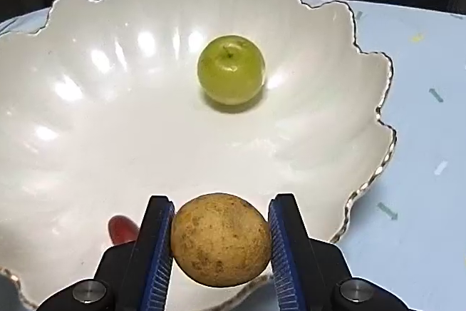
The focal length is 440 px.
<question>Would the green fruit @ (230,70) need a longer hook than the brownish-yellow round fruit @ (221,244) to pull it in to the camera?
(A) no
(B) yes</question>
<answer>B</answer>
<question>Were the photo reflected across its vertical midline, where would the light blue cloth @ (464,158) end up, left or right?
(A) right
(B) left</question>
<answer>B</answer>
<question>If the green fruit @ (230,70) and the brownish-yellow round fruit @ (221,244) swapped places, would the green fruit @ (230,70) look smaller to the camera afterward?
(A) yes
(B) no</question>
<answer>B</answer>
